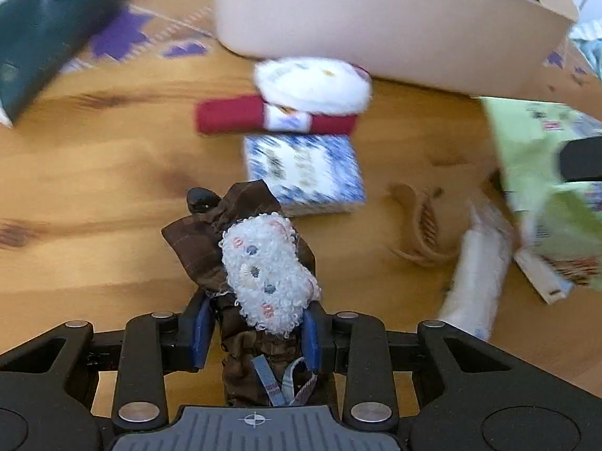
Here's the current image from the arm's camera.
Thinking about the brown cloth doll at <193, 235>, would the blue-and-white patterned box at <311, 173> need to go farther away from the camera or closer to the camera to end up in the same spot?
Closer
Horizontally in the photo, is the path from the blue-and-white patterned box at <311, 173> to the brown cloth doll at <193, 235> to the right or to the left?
Left
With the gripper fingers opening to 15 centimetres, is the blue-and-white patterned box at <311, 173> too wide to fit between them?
No
